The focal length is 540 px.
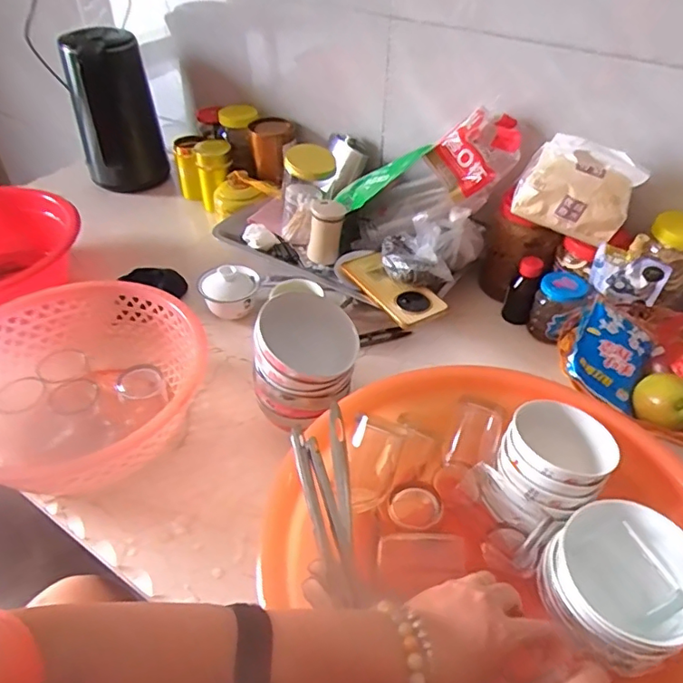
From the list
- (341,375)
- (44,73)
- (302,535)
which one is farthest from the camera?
(44,73)

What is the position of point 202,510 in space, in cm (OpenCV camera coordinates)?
(-14.9, 18.1, 58.1)

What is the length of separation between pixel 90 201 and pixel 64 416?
60.5 centimetres

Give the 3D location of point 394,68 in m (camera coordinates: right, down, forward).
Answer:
(0.082, -0.422, 0.839)

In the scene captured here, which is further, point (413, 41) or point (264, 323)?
point (413, 41)

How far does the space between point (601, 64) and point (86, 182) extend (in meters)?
0.934

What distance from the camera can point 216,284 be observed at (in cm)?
78.4

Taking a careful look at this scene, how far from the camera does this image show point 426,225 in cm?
77.8

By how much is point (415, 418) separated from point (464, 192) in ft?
1.231

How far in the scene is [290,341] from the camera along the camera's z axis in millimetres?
592

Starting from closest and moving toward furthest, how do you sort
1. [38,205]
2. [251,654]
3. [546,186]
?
1. [251,654]
2. [546,186]
3. [38,205]

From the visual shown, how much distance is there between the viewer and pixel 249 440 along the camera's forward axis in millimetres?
654

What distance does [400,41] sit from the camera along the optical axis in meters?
0.798

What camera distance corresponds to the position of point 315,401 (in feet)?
1.977

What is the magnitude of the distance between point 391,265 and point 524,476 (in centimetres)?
37.6

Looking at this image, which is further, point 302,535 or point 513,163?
point 513,163

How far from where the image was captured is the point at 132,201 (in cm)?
110.1

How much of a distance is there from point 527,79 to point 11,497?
104.0 centimetres

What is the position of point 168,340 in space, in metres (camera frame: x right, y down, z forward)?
(-0.228, -0.002, 0.717)

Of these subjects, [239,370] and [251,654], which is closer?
[251,654]

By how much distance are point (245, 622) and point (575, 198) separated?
61.2 cm

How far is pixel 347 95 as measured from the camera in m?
1.486

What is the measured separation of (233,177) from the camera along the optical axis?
0.952 metres
